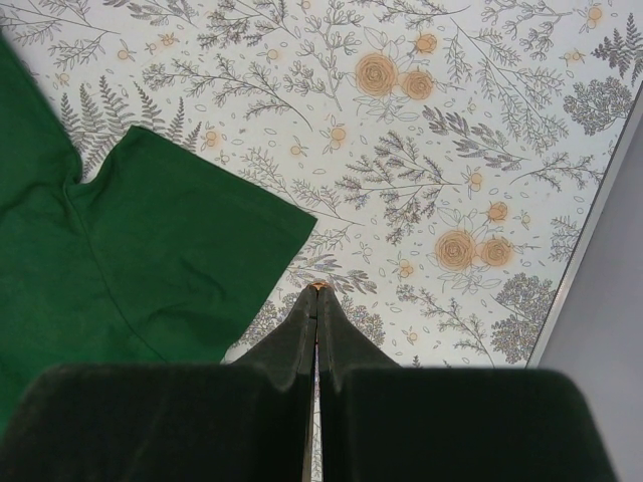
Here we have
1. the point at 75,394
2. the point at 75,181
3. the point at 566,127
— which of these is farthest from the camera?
the point at 566,127

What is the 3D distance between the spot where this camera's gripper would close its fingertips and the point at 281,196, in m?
0.231

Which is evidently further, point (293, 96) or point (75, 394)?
point (293, 96)

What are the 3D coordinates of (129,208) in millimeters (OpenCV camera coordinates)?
(-173, -33, 352)

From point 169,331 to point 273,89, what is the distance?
0.233m

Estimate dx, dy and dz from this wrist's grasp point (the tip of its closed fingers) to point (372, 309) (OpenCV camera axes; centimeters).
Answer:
(5.0, 4.3, 23.0)

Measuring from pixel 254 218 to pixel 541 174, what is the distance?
279 millimetres

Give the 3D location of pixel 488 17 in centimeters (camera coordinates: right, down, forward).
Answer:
(15.7, -21.5, 36.8)

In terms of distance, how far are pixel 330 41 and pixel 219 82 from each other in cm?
10.9

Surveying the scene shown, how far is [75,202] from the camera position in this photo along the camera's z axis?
1.124ft

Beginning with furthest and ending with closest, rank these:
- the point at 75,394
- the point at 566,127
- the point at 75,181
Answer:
the point at 566,127 > the point at 75,181 > the point at 75,394

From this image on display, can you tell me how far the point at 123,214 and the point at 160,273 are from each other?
0.063m

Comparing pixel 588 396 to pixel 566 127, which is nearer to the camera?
pixel 588 396

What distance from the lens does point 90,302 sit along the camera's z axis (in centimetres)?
31.7

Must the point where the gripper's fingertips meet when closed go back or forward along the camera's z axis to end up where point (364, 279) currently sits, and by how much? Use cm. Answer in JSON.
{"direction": "forward", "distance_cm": 22.8}

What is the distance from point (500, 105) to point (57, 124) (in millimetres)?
407

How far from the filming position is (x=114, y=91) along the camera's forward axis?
355 millimetres

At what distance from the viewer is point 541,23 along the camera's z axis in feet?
1.218

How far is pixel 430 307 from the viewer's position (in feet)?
1.254

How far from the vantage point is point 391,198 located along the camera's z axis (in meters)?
0.374

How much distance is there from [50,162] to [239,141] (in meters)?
0.163

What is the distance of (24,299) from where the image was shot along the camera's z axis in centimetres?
31.2

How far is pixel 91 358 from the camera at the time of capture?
0.308m

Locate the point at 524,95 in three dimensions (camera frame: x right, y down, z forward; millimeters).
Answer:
(195, -143, 375)

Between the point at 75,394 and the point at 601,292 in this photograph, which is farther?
the point at 601,292

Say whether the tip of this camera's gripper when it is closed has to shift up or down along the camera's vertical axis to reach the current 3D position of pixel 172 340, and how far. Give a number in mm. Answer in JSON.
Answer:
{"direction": "down", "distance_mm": 60}

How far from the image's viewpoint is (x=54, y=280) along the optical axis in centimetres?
31.8
